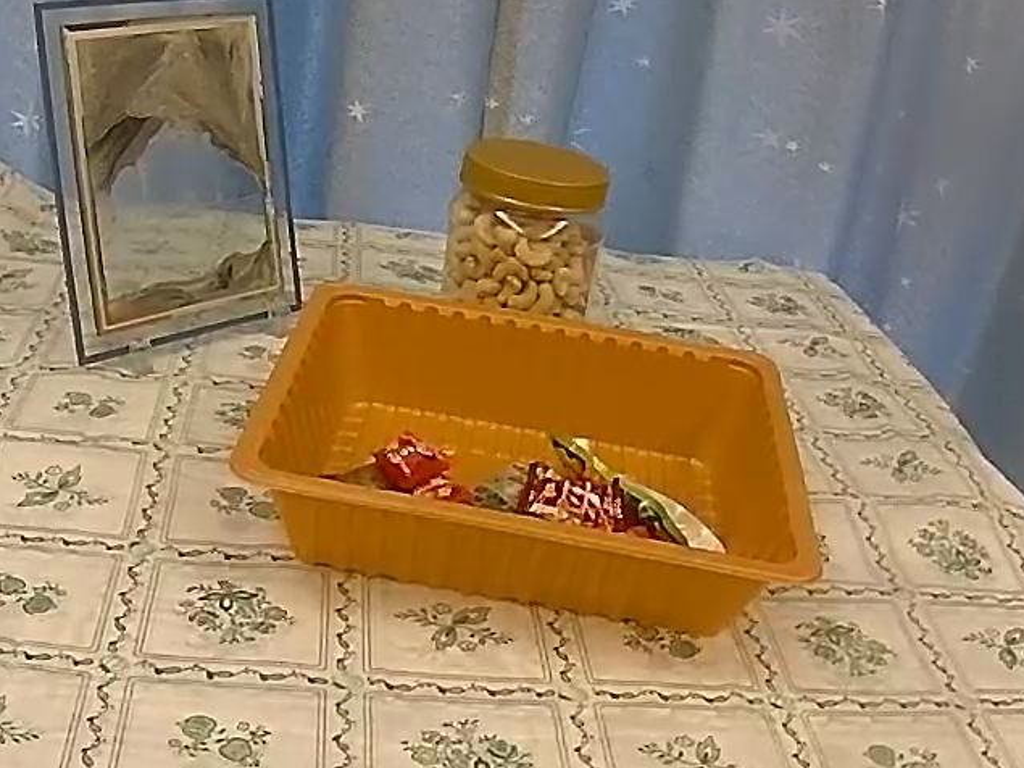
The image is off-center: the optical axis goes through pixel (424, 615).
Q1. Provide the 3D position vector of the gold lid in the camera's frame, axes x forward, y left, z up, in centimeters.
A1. (71.6, -8.8, 23.2)

